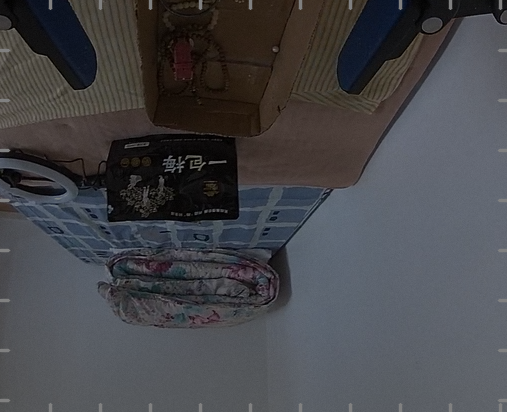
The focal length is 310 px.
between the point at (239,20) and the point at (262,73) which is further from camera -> The point at (262,73)
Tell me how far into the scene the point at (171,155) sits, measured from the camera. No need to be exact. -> 52 cm
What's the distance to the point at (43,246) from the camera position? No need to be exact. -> 160 cm
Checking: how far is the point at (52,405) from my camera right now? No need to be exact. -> 123 cm
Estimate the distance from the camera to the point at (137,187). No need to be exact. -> 52 cm
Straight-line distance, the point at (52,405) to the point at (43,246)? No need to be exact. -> 101 cm
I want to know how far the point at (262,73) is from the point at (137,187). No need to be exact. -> 29 cm
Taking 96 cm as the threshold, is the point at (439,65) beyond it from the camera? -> No
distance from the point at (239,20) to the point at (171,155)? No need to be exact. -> 28 cm
